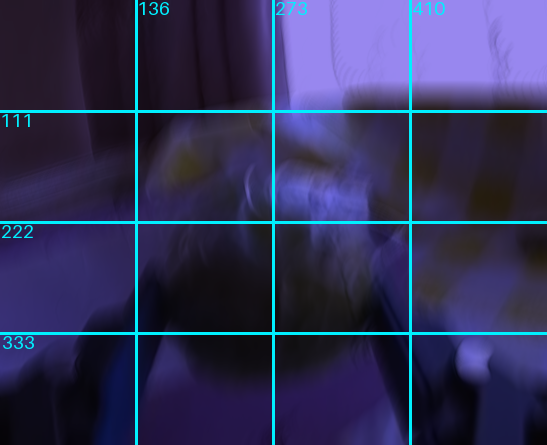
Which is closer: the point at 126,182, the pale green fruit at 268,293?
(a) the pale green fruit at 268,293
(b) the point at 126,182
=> a
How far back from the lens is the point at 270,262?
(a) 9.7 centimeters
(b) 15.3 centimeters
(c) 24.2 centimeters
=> a
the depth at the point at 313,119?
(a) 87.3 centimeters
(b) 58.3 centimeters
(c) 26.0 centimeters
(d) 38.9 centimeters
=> b
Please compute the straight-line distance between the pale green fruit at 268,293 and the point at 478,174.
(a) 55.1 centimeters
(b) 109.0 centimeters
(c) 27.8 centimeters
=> a
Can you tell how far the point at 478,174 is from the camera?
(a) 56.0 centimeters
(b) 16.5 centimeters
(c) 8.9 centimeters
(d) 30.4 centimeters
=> a
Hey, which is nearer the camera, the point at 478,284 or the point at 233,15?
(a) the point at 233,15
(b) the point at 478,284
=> b
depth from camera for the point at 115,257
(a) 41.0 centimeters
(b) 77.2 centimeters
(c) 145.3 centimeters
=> a
